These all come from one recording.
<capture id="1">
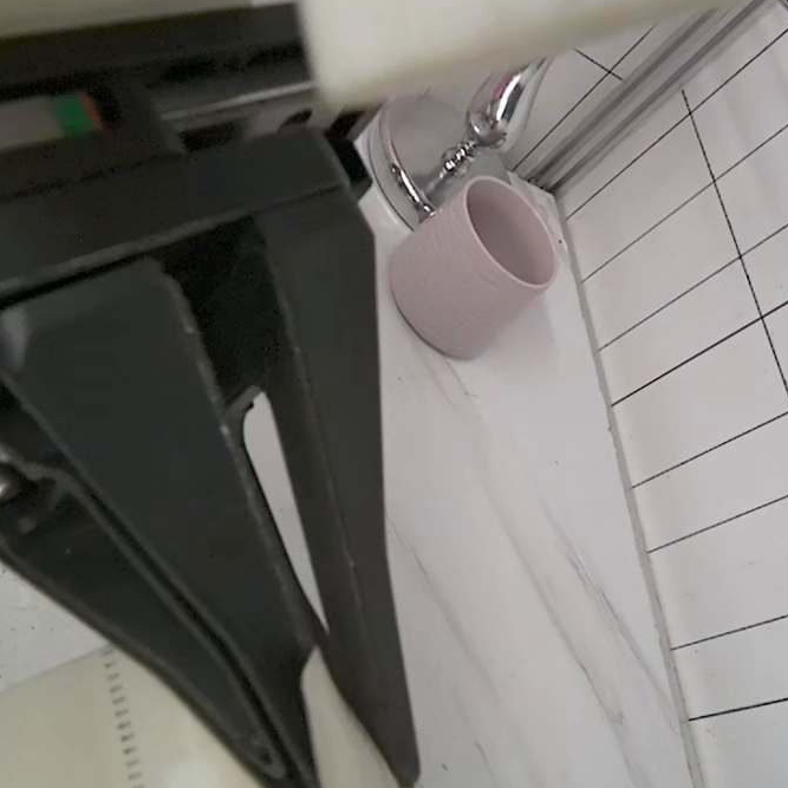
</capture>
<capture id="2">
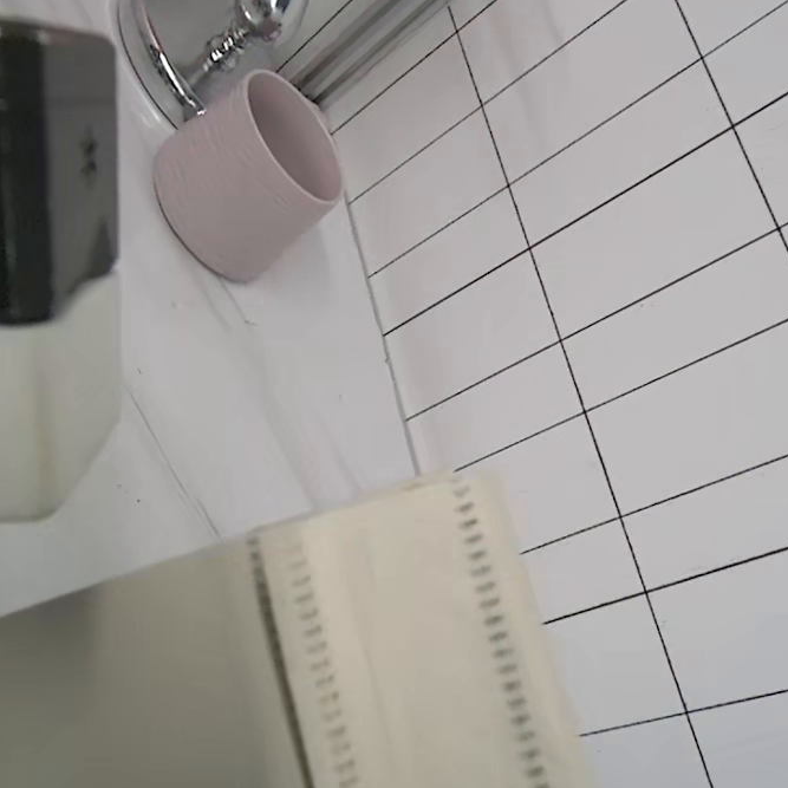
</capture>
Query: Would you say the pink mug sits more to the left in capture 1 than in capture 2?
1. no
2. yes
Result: 1.
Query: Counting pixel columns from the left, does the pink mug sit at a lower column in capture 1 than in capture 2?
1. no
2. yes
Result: 1.
